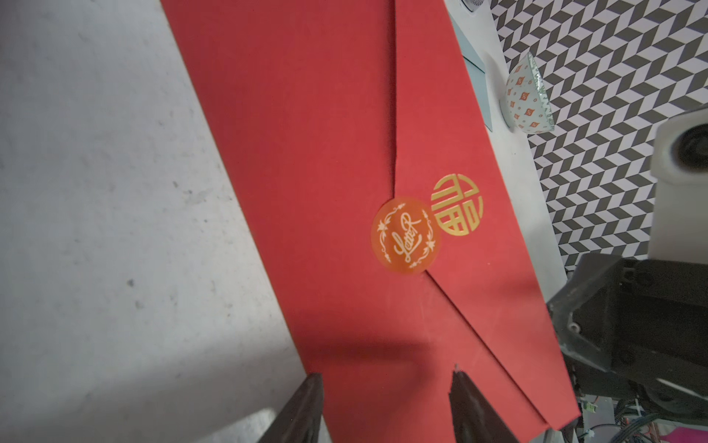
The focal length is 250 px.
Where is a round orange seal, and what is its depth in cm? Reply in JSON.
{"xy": [404, 229], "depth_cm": 10.7}
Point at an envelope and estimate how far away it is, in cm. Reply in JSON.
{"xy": [337, 100], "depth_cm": 10.3}
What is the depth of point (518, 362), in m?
0.120
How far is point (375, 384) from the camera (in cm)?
10.7
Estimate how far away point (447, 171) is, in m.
0.110
